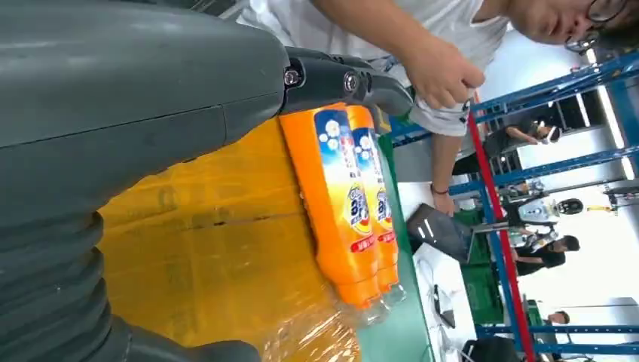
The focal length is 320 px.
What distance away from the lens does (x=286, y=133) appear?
390mm

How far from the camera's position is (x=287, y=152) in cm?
41.1

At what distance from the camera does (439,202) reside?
103.6 cm

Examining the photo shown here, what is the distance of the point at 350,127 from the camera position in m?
0.409

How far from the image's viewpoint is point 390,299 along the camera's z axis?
44.4cm

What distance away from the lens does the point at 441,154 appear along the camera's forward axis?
1.019 meters

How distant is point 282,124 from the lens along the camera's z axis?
0.396 m
